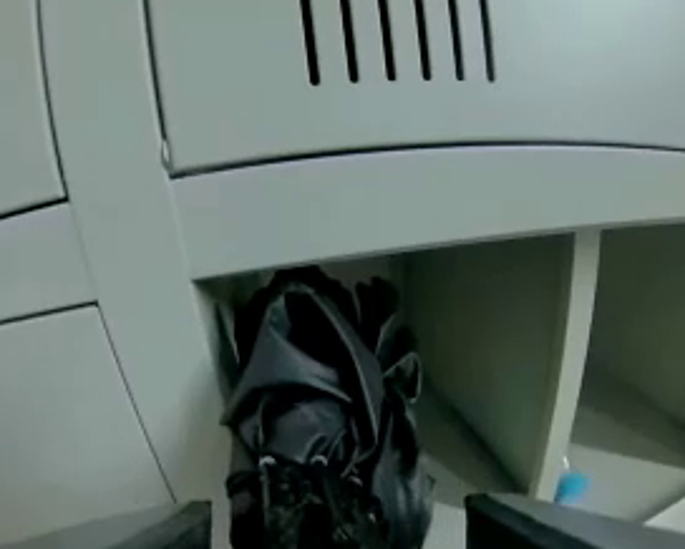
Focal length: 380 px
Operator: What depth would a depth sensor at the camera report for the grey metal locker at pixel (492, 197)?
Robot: Approx. 115 millimetres.
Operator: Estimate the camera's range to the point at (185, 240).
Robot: Approx. 99 millimetres.
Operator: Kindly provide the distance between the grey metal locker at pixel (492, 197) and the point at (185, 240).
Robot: Approx. 92 millimetres.
